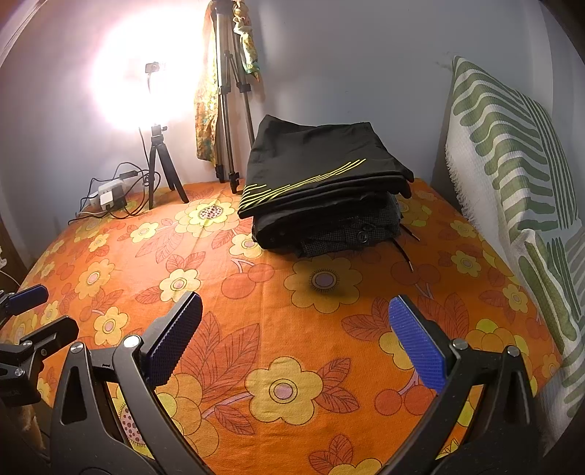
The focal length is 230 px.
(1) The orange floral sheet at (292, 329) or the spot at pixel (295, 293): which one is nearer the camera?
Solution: orange floral sheet at (292, 329)
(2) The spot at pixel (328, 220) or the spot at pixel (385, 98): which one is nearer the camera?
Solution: spot at pixel (328, 220)
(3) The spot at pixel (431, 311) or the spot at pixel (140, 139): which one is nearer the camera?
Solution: spot at pixel (431, 311)
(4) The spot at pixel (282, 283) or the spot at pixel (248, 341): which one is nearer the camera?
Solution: spot at pixel (248, 341)
